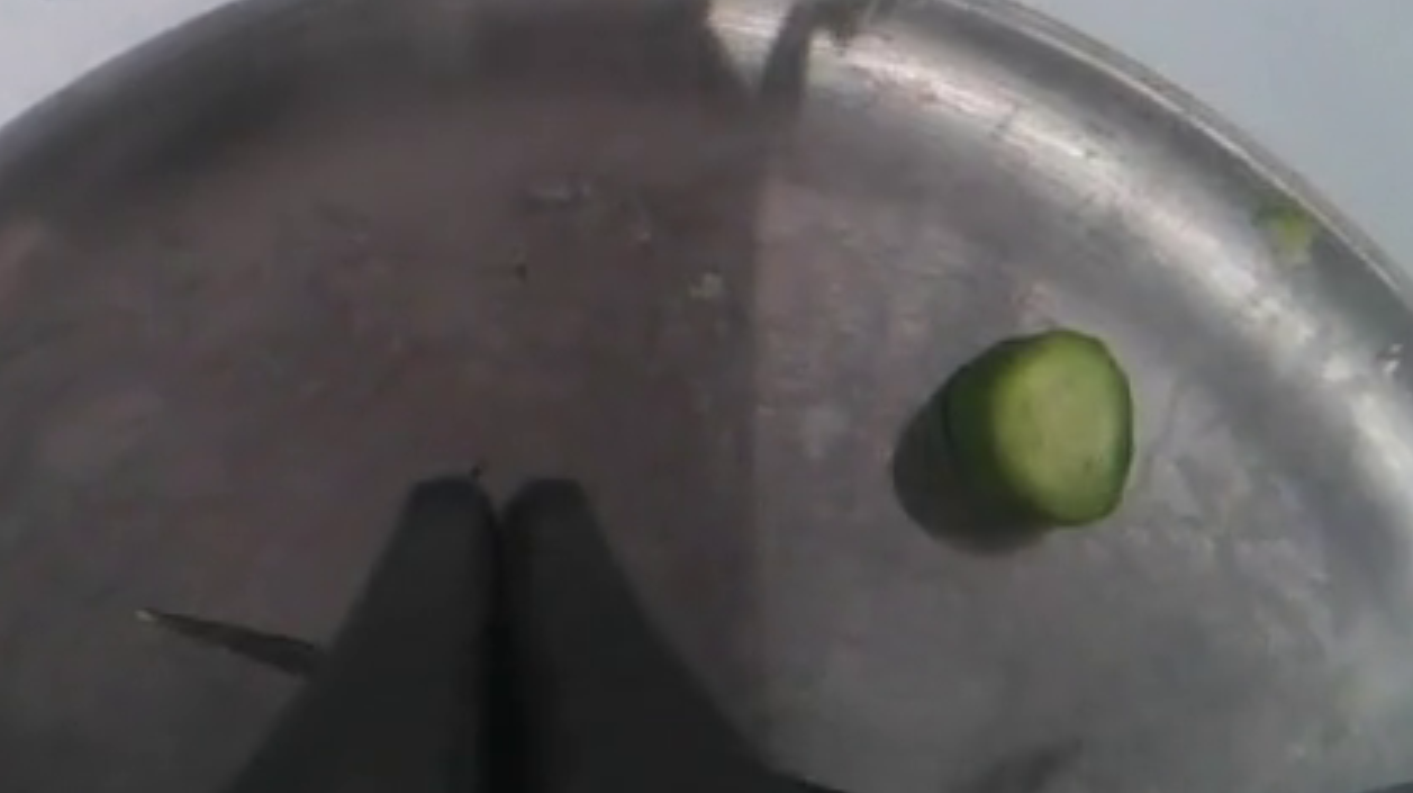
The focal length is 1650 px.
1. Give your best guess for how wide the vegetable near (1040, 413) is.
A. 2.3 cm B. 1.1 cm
A.
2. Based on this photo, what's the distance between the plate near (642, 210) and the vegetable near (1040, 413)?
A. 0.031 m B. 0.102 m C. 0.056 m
C.
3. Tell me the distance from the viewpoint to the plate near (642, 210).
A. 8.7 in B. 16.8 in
A.
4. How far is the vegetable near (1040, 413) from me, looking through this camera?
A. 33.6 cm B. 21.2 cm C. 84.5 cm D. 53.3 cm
B.
